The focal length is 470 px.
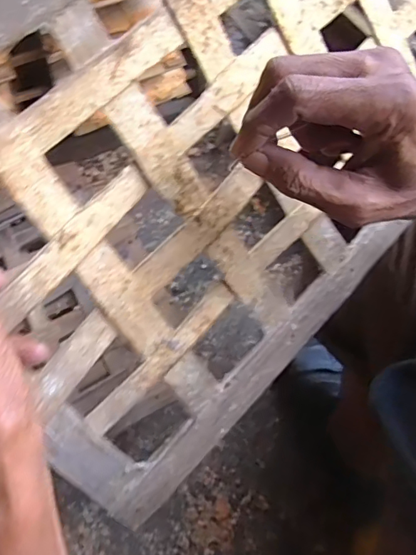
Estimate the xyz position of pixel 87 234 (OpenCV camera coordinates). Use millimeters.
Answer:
(-76, -29, 283)

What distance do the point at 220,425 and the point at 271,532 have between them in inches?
16.77

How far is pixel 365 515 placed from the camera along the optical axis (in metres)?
0.75

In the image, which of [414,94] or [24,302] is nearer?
[414,94]

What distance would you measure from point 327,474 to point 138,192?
611 mm

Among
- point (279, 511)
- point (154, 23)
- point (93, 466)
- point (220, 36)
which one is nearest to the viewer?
point (154, 23)

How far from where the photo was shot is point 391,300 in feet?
1.62

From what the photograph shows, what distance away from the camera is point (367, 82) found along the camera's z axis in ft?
0.71

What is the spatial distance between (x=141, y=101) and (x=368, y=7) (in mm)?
213

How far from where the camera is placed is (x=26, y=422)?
235 mm

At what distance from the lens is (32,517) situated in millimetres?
232

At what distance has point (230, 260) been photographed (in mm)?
350

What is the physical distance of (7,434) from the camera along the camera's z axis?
22.4cm

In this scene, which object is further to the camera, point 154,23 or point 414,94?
point 154,23

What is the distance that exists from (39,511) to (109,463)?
0.351 feet

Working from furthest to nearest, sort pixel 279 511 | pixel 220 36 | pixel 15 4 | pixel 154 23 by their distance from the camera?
pixel 279 511 → pixel 220 36 → pixel 154 23 → pixel 15 4

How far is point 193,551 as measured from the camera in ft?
2.35

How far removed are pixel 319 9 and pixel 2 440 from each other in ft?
1.12

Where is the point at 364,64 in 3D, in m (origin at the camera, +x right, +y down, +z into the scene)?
(0.076, -0.107, 0.229)

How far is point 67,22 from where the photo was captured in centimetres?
23.7

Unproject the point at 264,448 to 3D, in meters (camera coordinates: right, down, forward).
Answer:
(0.072, 0.236, 0.781)

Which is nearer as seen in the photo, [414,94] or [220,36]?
[414,94]

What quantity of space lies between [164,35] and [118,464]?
28.4 cm
